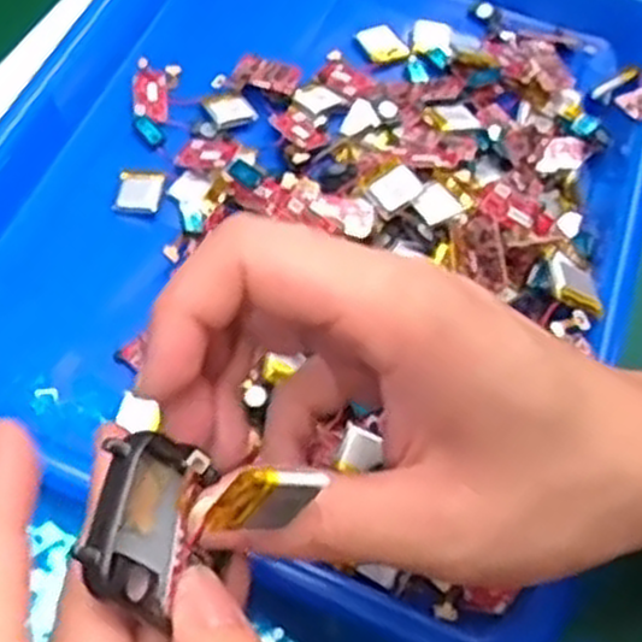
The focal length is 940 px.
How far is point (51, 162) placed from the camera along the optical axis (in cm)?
37.6

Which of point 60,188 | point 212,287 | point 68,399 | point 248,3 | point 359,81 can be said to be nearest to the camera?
point 212,287

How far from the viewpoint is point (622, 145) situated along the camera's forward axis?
0.421 metres

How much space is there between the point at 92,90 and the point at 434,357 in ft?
0.802

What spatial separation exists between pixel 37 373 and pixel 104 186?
0.089 metres

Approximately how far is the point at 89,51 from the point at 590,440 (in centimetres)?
27.4

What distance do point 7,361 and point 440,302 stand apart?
0.599ft

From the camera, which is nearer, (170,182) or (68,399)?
(68,399)

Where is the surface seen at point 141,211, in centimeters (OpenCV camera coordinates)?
(-7.3, -4.5, 37.7)

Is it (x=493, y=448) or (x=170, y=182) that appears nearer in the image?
(x=493, y=448)

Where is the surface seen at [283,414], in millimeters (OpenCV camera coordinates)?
(-11, 26, 274)

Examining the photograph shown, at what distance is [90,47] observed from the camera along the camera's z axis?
0.395 meters

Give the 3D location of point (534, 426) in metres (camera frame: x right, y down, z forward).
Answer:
(0.046, 0.023, 0.220)

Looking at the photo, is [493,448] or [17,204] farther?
[17,204]

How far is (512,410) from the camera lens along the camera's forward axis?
0.717 feet

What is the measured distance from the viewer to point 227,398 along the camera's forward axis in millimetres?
250

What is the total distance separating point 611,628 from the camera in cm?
32.0

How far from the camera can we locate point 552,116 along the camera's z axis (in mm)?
430

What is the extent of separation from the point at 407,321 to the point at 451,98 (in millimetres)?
226

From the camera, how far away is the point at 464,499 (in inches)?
8.64

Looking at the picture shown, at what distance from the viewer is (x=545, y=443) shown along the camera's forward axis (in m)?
0.220

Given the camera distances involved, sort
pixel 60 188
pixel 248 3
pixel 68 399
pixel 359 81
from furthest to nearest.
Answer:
1. pixel 248 3
2. pixel 359 81
3. pixel 60 188
4. pixel 68 399

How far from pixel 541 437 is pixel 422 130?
20.4cm
